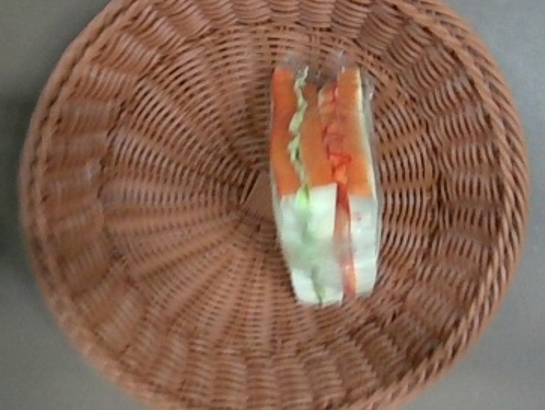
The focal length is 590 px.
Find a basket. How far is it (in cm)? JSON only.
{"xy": [109, 241], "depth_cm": 38.8}
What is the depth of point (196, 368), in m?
0.390
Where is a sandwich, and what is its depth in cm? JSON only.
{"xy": [324, 184], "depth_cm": 25.5}
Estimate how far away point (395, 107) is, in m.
0.362
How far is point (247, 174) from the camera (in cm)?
37.3
